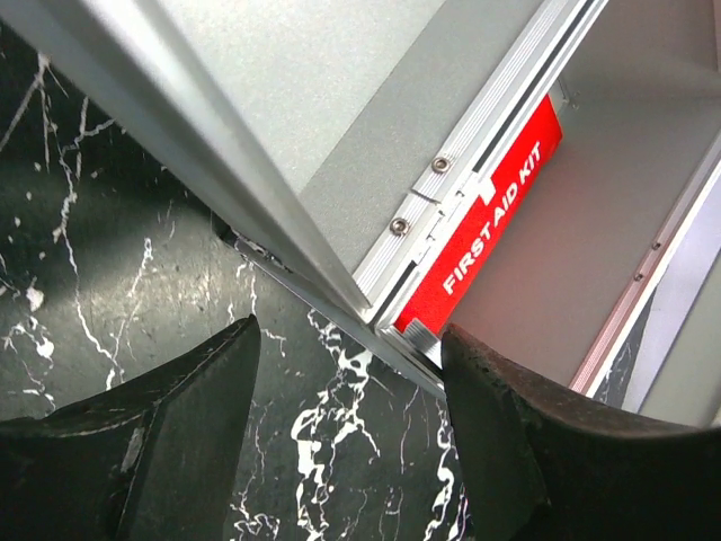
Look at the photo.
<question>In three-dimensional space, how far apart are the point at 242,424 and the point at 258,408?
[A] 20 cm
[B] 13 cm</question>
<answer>B</answer>
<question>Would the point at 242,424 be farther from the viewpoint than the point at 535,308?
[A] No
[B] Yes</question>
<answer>A</answer>
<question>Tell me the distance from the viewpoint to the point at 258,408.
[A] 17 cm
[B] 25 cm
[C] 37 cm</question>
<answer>B</answer>
